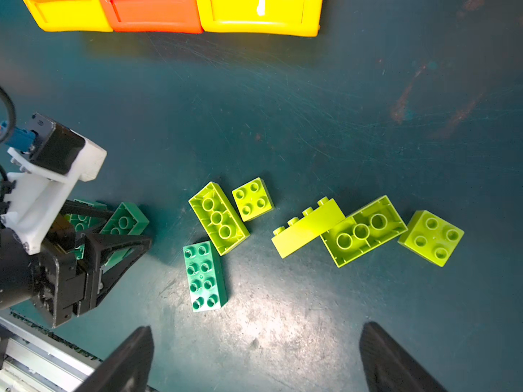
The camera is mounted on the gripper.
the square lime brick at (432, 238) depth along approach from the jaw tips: 11 cm
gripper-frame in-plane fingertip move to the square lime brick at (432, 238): 15 cm to the right and 2 cm down
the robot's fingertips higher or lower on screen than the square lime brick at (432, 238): lower
